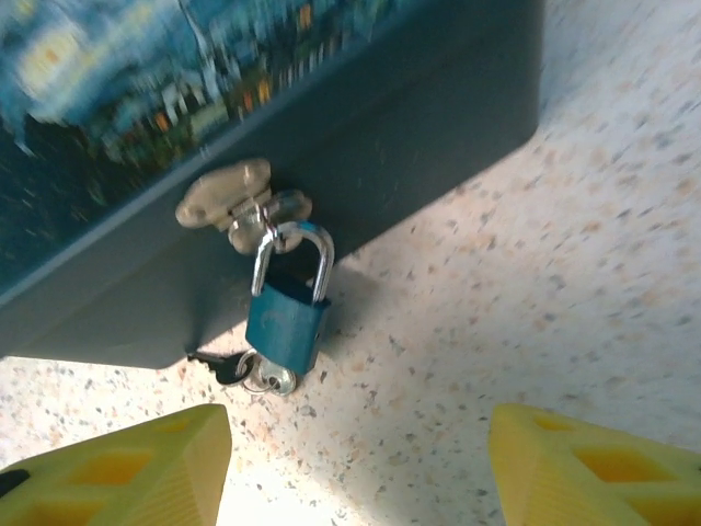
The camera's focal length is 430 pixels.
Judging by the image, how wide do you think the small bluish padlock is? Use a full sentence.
The small bluish padlock is roughly 2.2 cm across.
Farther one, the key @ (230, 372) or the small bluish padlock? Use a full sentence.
Looking at the key @ (230, 372) and the small bluish padlock, the one further back is the key.
